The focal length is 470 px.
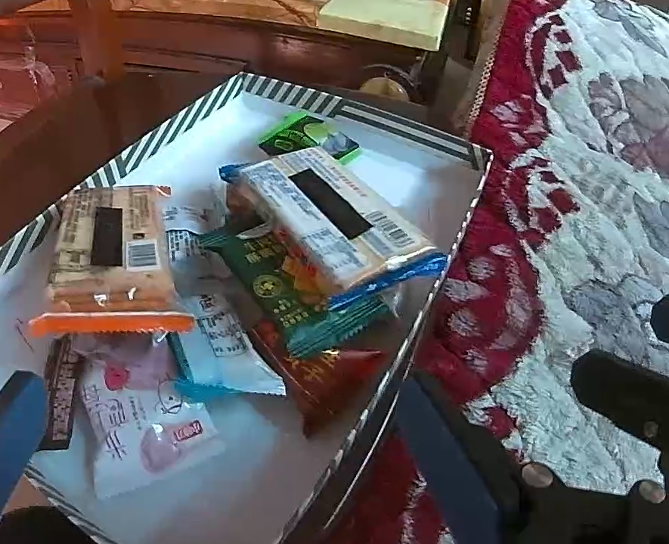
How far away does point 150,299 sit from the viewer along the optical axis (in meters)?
0.180

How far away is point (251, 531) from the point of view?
0.178 metres

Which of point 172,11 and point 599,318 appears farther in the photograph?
point 172,11

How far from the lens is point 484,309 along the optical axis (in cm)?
28.7

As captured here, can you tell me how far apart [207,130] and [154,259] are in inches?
7.37

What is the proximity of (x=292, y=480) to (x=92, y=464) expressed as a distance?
9.4cm

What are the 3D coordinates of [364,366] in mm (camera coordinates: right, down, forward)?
(15, 42, 208)

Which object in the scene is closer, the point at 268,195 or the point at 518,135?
the point at 268,195

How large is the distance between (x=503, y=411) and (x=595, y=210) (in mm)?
214

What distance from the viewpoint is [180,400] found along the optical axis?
0.197 meters

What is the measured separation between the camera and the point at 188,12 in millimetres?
584

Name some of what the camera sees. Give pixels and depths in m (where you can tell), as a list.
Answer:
- dark wooden chair seat (47,150): 0.345 m
- bright green wrapper (308,138)
- red-and-white floral fleece blanket (629,150)
- red foil packet (330,384): 0.204 m
- pink-and-white pouch (145,430): 0.187 m
- dark green foil packet (289,293): 0.214 m

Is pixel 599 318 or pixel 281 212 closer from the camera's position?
pixel 281 212

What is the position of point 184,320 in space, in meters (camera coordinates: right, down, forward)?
(-0.061, 0.020, 0.183)

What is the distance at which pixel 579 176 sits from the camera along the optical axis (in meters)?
0.396

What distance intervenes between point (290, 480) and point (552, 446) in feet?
0.491

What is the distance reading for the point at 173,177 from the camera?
0.316m

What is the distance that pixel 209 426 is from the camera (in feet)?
0.644
